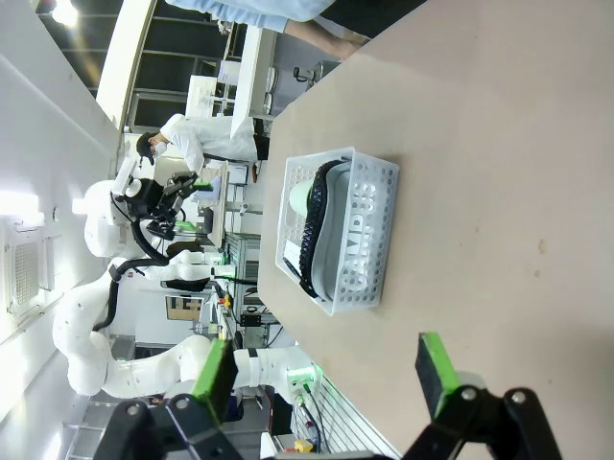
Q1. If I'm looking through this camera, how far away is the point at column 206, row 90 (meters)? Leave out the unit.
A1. 4.139

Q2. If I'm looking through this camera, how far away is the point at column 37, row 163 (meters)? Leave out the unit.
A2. 2.390

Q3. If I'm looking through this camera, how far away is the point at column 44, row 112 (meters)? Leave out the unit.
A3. 2.338

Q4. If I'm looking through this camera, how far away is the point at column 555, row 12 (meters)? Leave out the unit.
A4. 0.198

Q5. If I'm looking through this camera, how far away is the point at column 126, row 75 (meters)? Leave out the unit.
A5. 4.506

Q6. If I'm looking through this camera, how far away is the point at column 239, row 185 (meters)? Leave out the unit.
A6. 3.962

